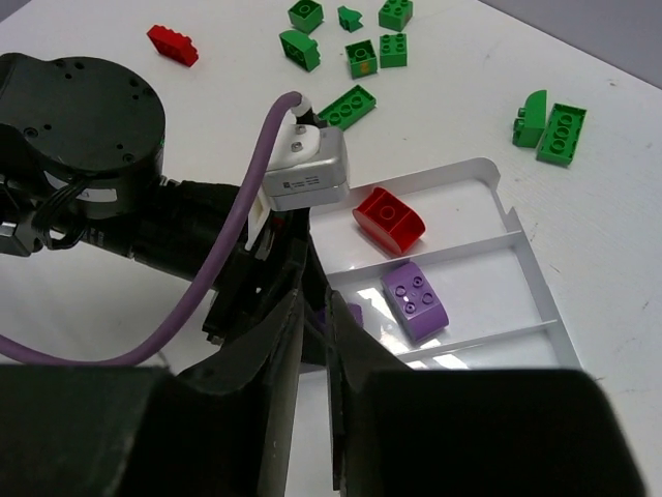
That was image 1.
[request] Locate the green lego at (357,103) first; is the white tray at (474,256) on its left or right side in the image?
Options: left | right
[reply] right
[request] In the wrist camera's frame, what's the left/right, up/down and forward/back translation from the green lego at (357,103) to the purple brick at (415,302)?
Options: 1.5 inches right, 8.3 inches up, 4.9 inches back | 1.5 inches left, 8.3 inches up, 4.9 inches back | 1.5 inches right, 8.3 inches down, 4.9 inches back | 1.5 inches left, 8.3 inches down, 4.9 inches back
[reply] 1.5 inches right, 8.3 inches down, 4.9 inches back
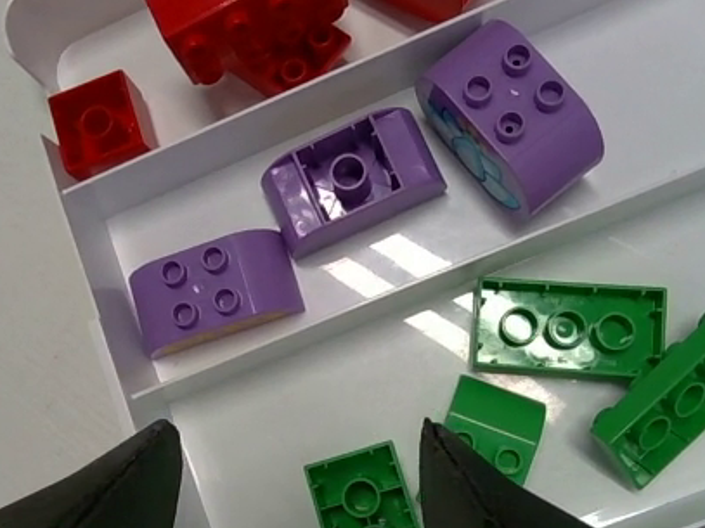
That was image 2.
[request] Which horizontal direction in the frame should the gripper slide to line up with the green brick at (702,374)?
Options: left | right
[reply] right
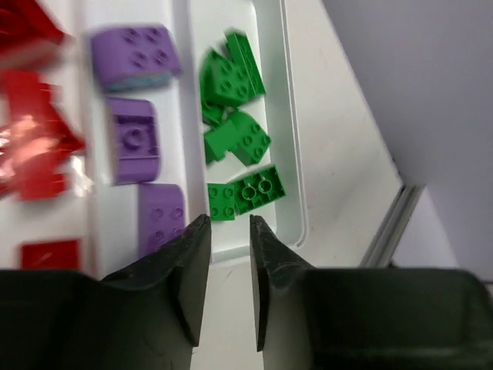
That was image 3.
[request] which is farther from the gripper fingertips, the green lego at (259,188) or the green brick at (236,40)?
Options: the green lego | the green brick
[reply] the green brick
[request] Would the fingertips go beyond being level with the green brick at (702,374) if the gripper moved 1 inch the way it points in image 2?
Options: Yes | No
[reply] No
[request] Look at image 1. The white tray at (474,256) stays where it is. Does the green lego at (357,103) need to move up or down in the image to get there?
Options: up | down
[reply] down
